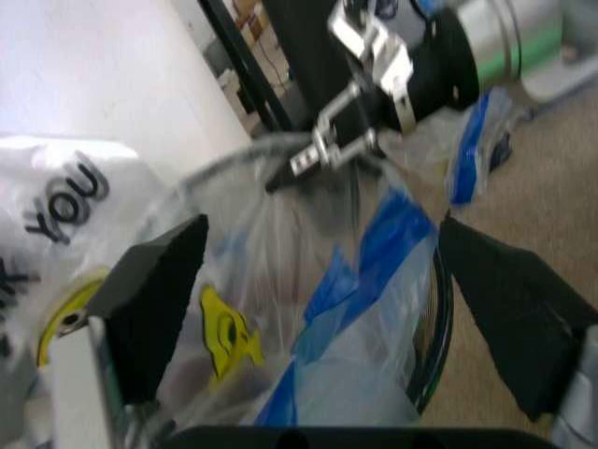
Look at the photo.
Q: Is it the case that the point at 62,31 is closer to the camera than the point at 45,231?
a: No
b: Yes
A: a
